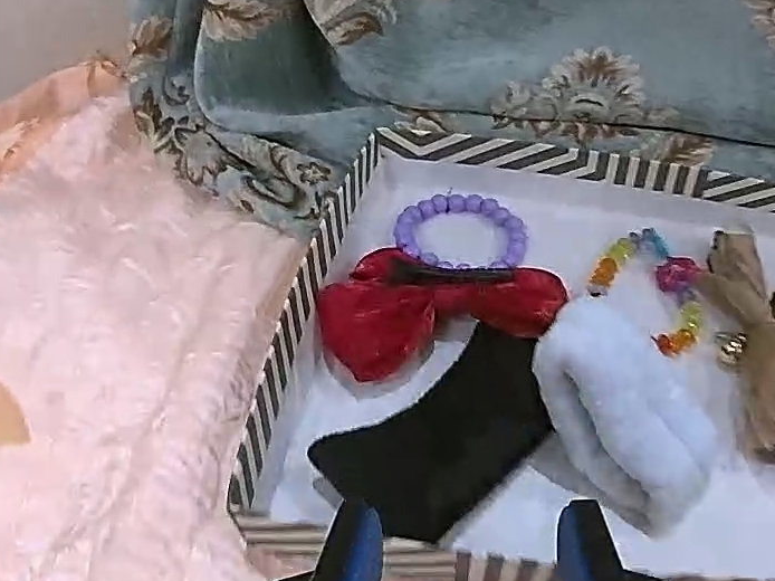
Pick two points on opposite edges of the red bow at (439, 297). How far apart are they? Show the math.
Actual size ≈ 10.0 cm
Opposite edges: (320, 330), (543, 270)
Size in pixels = √((543 - 320)² + (330 - 270)²) = 231 px
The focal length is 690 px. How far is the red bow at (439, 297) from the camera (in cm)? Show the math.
Depth = focal length · actual size / size in pixels = 690 · 10.0 / 231 = 29.9 cm
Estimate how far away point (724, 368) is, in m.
0.30
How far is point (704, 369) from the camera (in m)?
0.30
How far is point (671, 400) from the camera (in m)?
0.25
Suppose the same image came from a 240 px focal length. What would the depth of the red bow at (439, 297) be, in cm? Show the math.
Depth = focal length · actual size / size in pixels = 240 · 10.0 / 231 = 10.4 cm
